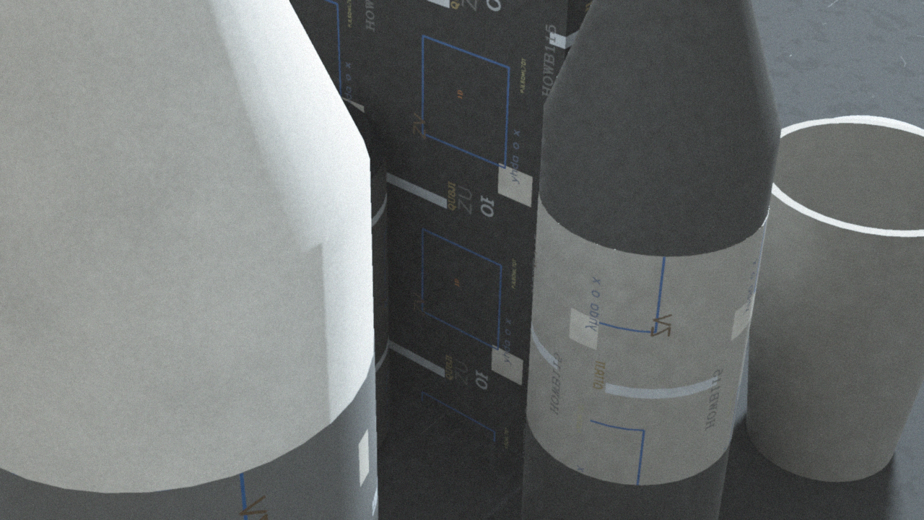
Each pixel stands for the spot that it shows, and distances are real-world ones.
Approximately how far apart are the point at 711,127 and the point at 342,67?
140 millimetres

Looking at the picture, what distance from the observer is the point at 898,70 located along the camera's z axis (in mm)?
693

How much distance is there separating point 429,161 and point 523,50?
5.7cm

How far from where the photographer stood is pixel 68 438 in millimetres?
209

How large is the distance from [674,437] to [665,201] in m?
0.075

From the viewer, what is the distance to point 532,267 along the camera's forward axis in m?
0.405

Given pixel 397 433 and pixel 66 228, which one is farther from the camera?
pixel 397 433

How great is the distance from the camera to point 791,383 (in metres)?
0.422

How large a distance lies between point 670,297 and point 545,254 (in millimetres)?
36

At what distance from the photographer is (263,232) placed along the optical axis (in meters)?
0.202

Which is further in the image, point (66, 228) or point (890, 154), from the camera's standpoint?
point (890, 154)

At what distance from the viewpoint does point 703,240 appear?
1.103ft

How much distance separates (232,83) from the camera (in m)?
0.198

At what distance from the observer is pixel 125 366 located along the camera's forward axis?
0.201 meters

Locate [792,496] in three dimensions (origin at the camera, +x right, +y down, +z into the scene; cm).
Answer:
(10.4, 7.4, 43.4)

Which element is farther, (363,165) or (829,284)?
(829,284)

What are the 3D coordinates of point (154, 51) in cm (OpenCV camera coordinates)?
(-4.3, -2.9, 19.1)

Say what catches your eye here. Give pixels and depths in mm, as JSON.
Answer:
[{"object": "cup", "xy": [839, 299], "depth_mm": 394}]
